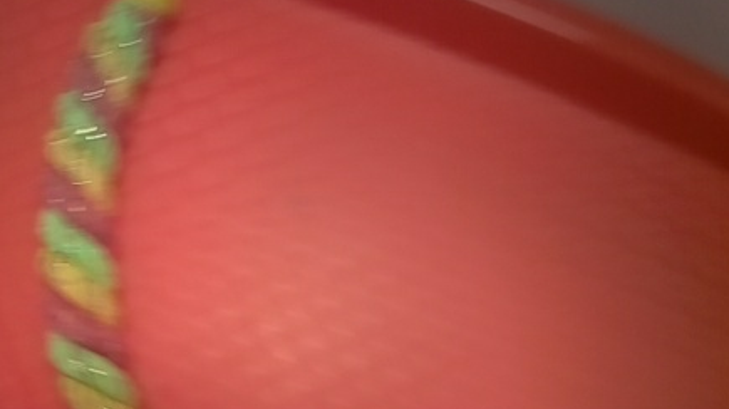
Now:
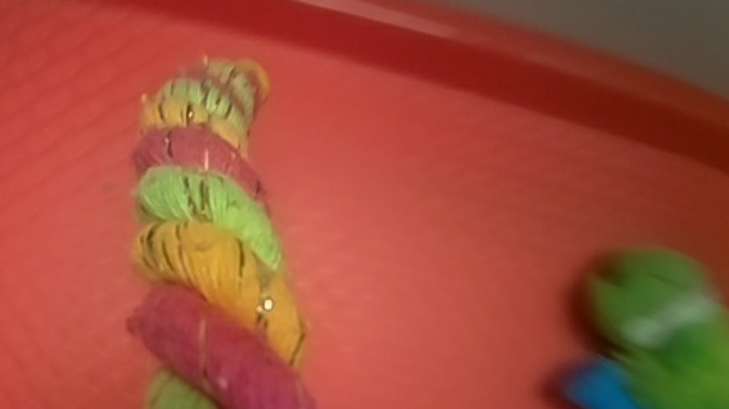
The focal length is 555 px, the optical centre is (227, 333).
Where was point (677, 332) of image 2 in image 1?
out of view
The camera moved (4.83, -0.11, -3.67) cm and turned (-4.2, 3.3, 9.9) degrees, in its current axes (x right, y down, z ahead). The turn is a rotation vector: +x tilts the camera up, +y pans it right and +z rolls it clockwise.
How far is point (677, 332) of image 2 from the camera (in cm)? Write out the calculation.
Same point in image 1: out of view, so can't triangulate
Estimated depth ≈ 16.0 cm
